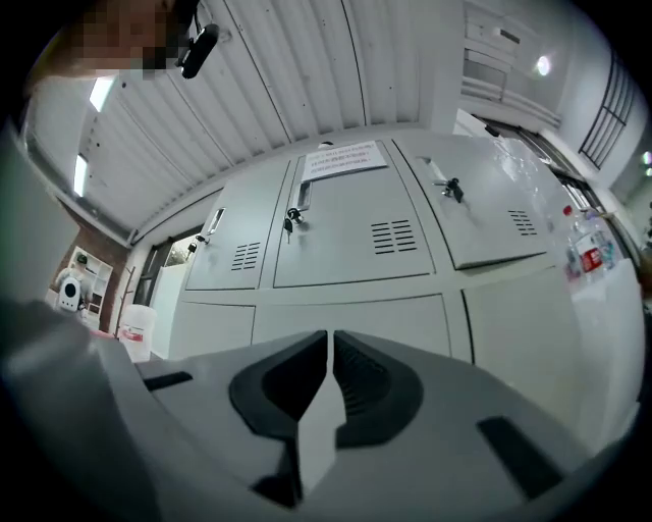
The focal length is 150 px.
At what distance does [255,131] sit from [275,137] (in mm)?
210

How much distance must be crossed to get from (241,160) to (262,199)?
1602 millimetres

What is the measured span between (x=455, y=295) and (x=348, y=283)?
0.506 feet

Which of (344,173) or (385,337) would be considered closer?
(385,337)

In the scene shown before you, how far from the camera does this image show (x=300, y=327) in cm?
21.1

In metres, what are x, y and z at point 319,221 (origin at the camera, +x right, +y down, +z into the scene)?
(-0.020, -0.070, 0.291)

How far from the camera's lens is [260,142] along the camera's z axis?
126.5 centimetres

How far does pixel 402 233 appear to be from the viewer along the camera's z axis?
236 millimetres

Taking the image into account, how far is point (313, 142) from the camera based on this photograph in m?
1.24

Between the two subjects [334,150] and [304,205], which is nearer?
[304,205]

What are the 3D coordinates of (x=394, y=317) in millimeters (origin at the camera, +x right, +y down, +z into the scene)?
(86, 78, 186)

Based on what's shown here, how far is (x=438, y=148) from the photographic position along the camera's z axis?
31.2 cm

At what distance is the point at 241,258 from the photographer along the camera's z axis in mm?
302

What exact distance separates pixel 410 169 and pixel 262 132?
5.179 feet

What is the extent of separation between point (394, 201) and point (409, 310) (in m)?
0.20

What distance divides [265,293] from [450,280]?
292 mm

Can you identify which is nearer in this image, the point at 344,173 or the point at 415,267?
the point at 415,267

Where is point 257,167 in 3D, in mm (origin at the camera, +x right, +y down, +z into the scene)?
(-267, -334, 490)

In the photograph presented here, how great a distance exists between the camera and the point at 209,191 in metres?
1.51

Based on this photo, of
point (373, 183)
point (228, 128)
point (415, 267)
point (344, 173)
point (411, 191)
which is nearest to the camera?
point (415, 267)

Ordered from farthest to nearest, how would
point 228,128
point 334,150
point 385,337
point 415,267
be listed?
point 228,128
point 334,150
point 415,267
point 385,337

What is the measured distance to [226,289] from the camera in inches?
11.01

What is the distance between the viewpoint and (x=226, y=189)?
48.9cm
